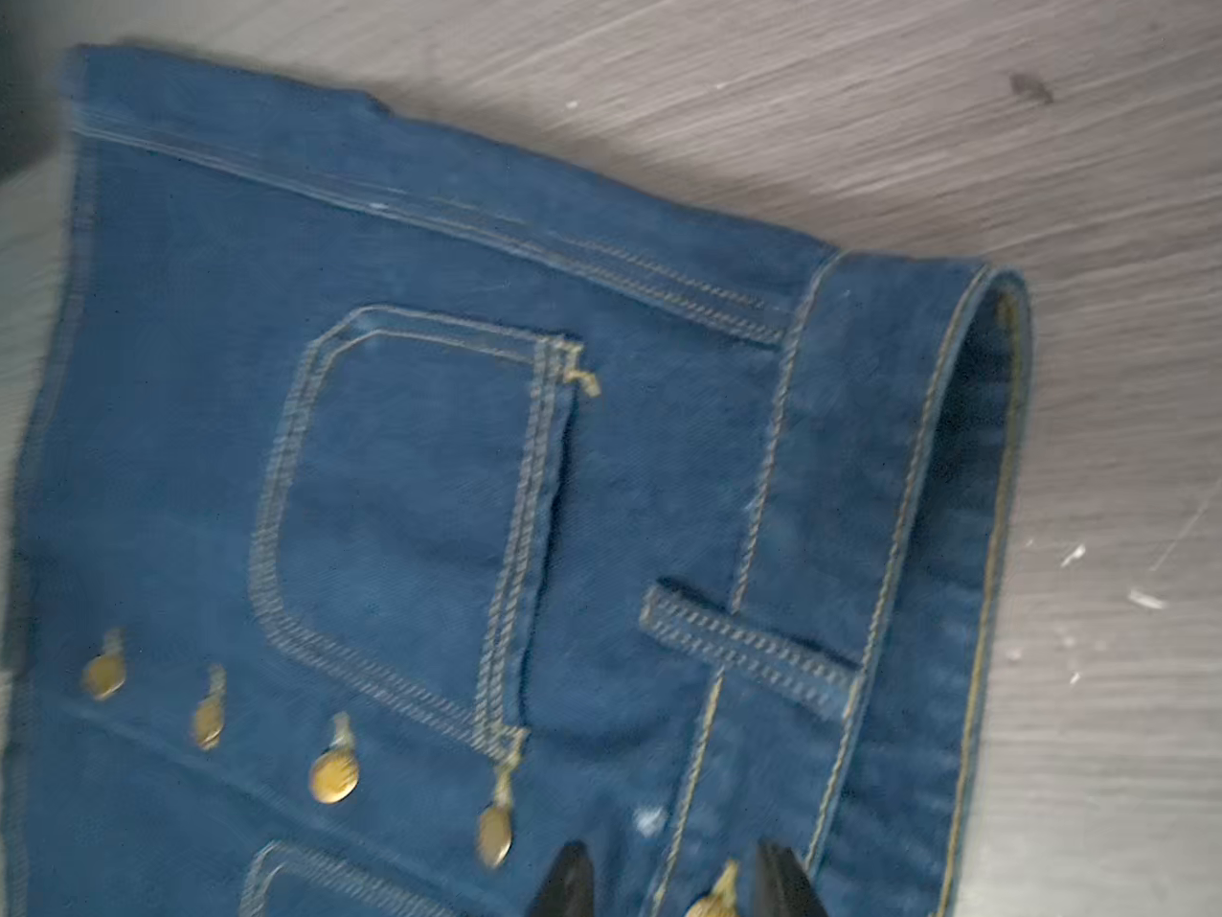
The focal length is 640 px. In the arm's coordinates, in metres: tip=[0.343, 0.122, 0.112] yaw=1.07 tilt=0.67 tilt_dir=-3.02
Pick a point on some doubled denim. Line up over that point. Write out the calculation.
Doubled denim: pixel (503, 450)
Going straight down, the gripper lands at: (803, 726)
Gap right in the image ≈ -0.104 m
Gap up in the image ≈ 0.075 m
Image right, in the arm's axes = (cos(yaw), sin(yaw)) = (cos(1.07), sin(1.07)) = (0.480, 0.877)
Image up, in the arm's axes = (-sin(yaw), cos(yaw)) = (-0.877, 0.480)
Move = gap right × image right + gap up × image up = -0.104 × (0.480, 0.877) + 0.075 × (-0.877, 0.480) = (-0.116, -0.055) m
Goal = tip + move = (0.343, 0.122) + (-0.116, -0.055) = (0.227, 0.067) m
Distance to move = √((-0.116)² + (-0.055)²) = 0.128 m
Lined up to begin with (within 0.02 m)? 0.128 ≥ 0.02, so no
